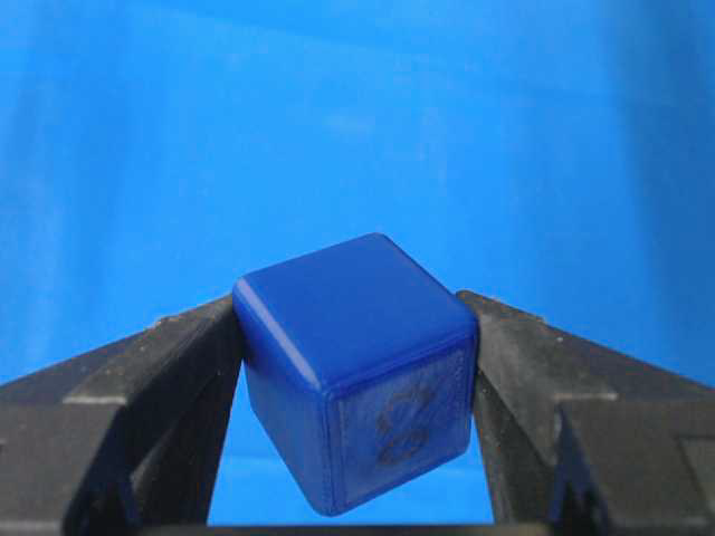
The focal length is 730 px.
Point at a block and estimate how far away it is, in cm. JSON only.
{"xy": [358, 385], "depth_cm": 11.1}
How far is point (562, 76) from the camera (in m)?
0.516
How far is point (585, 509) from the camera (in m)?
0.079
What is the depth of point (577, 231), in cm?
48.0
